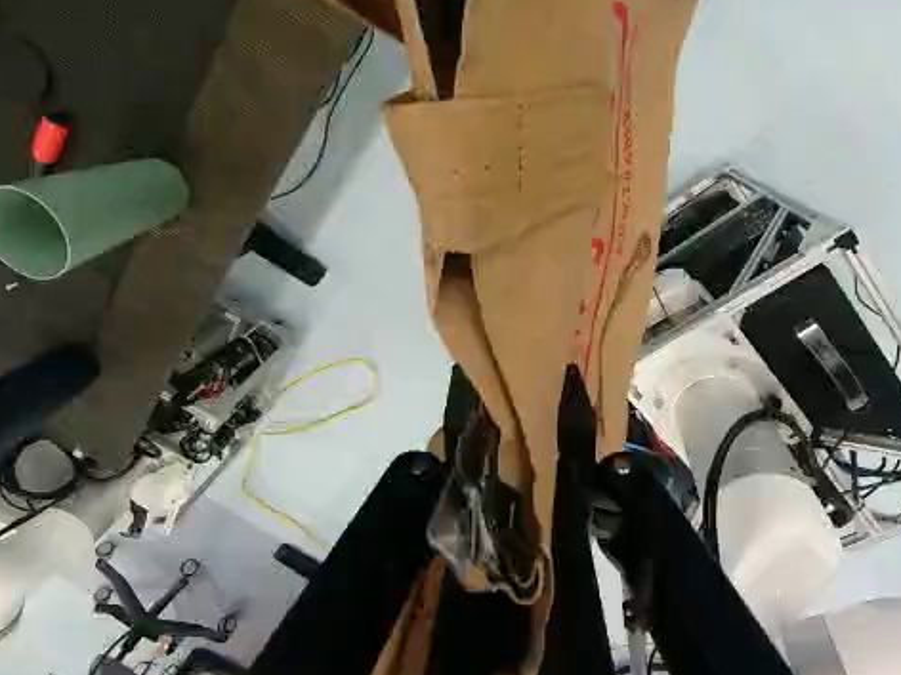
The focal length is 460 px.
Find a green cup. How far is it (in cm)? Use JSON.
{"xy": [27, 233], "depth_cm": 42.6}
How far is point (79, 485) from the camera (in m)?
0.933
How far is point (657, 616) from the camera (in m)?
0.103
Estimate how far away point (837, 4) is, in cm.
92.2
